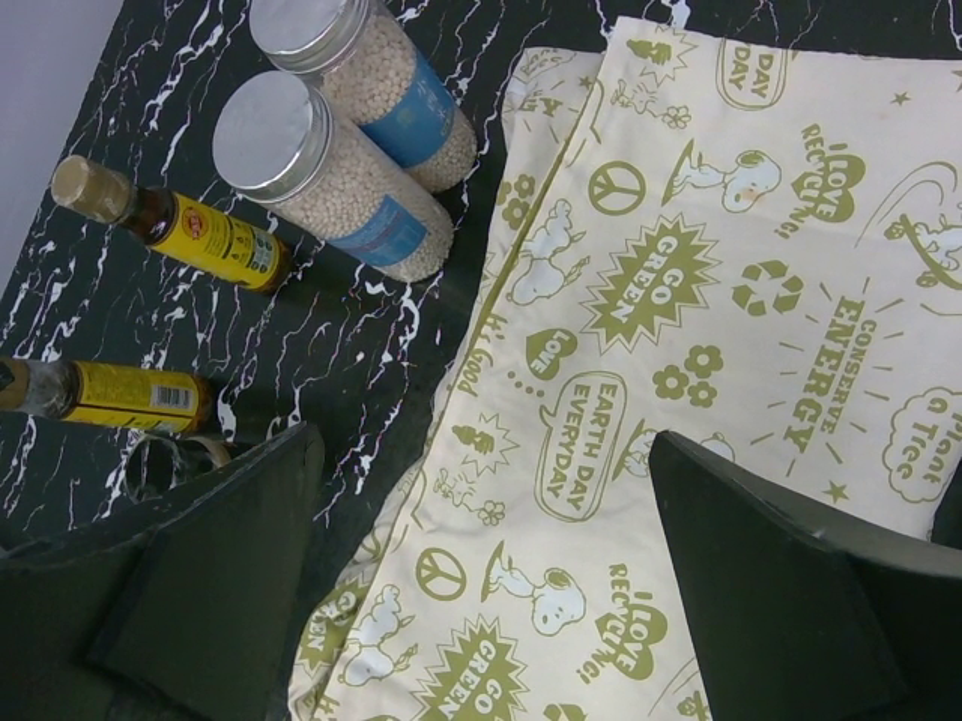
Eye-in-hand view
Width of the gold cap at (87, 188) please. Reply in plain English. The gold cap at (87, 188) is approximately 27 millimetres in width.
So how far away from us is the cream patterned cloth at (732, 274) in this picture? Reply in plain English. The camera sees the cream patterned cloth at (732, 274) at a depth of 292 millimetres.
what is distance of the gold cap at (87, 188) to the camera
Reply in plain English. In this image, the depth of the gold cap at (87, 188) is roughly 299 millimetres.
